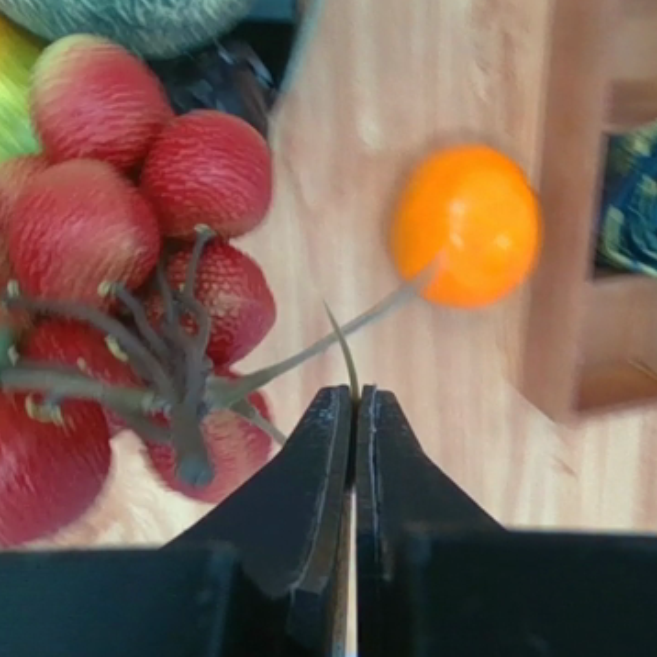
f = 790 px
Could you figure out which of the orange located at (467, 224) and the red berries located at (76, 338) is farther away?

The orange.

